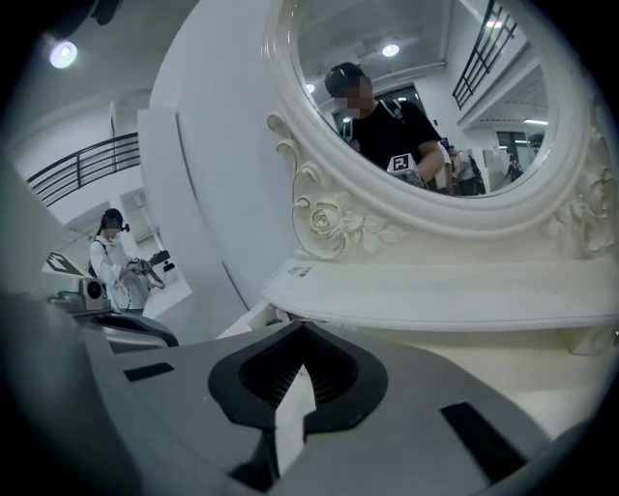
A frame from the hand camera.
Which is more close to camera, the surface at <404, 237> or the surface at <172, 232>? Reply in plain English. The surface at <404, 237> is in front.
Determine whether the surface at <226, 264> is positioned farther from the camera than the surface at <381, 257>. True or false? True
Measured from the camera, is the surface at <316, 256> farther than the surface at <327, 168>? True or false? True
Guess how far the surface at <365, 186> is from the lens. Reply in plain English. Depth: 19.7 cm.
